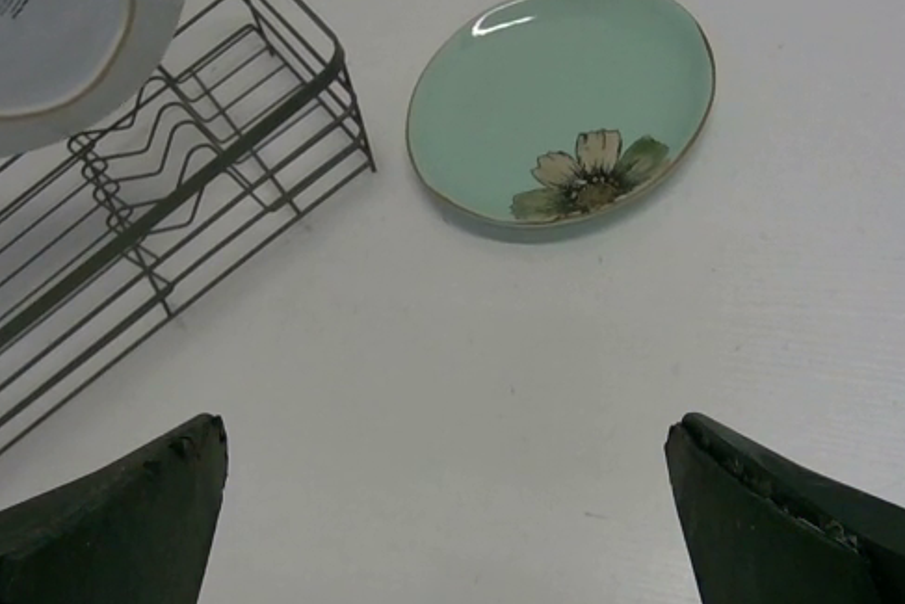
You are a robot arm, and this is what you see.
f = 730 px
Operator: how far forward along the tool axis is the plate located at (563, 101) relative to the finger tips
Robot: 34.0 centimeters
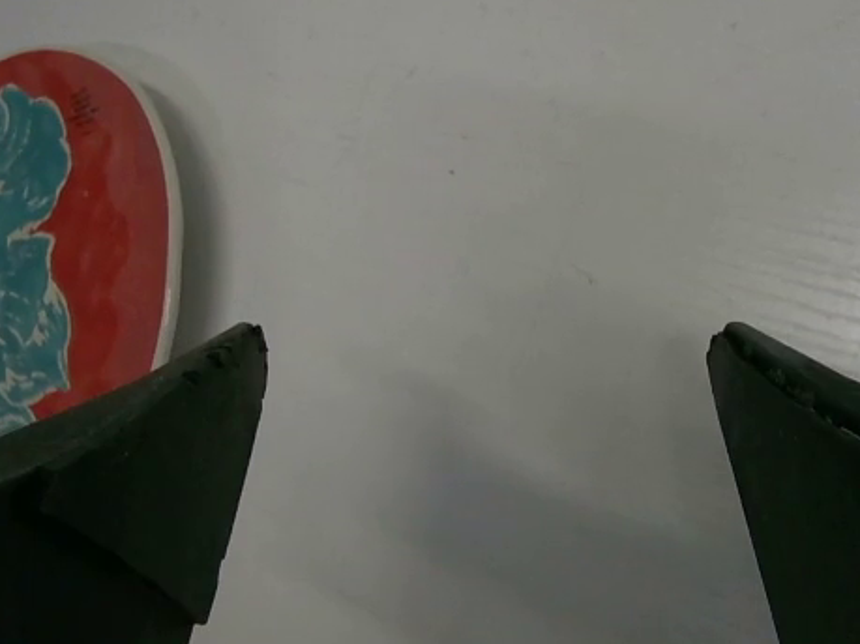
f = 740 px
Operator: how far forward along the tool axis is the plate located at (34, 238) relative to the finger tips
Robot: 10.5 centimeters
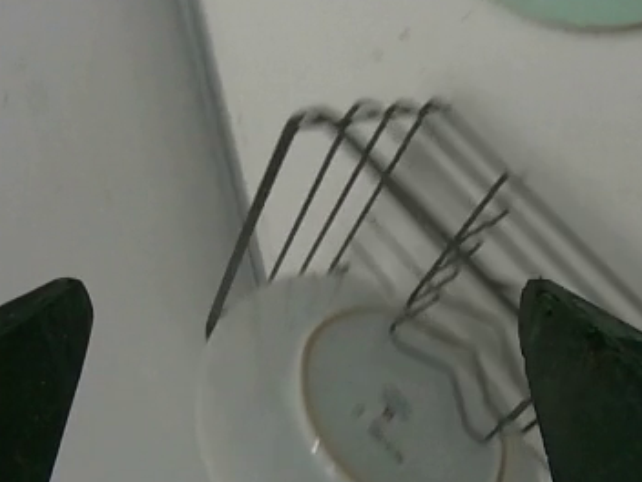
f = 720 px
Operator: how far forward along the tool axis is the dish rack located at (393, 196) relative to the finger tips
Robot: 22.9 centimeters
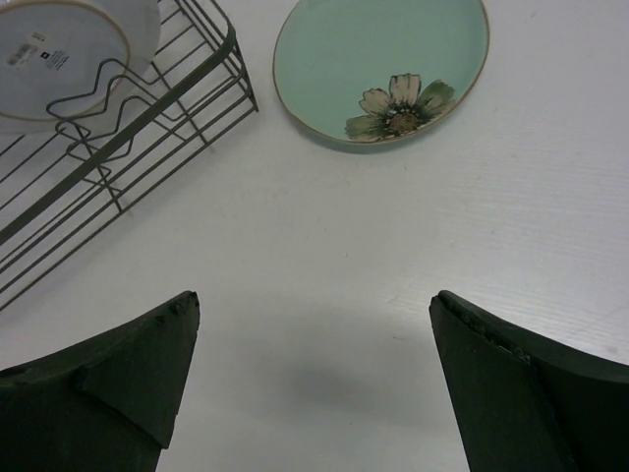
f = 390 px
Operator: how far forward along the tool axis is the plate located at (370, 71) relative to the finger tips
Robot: 27.8 centimeters
